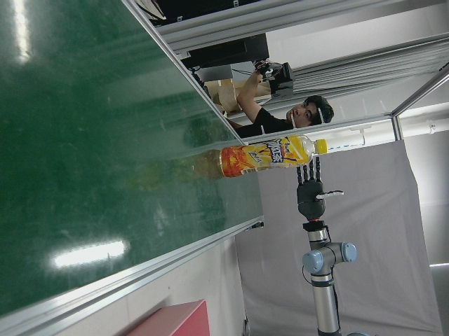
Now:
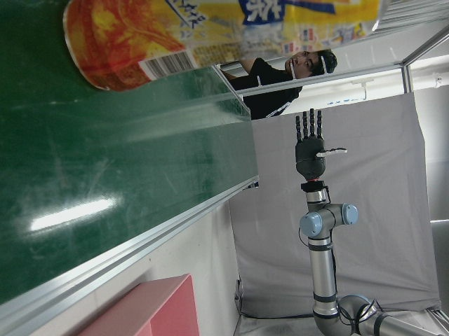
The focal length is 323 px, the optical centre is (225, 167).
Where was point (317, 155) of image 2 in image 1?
[317, 196]
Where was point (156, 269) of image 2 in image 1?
[174, 297]
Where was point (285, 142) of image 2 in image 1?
[287, 185]
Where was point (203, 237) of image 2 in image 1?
[212, 273]
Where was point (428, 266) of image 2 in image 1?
[430, 305]
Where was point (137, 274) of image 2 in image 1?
[159, 298]
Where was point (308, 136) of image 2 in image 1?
[308, 180]
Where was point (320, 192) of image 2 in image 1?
[321, 232]
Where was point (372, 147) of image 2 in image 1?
[369, 190]
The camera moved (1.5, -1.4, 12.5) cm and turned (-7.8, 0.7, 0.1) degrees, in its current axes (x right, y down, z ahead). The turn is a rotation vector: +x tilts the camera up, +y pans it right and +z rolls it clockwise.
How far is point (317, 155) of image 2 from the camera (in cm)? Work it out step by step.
Match in image 1: (317, 196)
Lens distortion: small
Corrected for the turn = (317, 196) rotated by (7.8, -0.7, -0.1) degrees = (312, 152)
Parallax in x = 312 - 317 = -5 px, too small to triangulate
Depth by eye ≈ 120.3 cm
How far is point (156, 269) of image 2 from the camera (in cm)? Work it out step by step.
Match in image 1: (174, 297)
Lens distortion: small
Corrected for the turn = (174, 297) rotated by (7.8, -0.7, -0.1) degrees = (172, 249)
Parallax in y = 249 - 269 = -20 px
Pixels from centre = 249 - 167 = 82 px
Depth = (focal length × move down - pixels from centre × move ahead) / parallax = (323 × (-1.4) - 82 × 12.5) / (-20) = (-452.2 - 1025) / (-20) = -1477.2 / (-20) = 73.9 cm
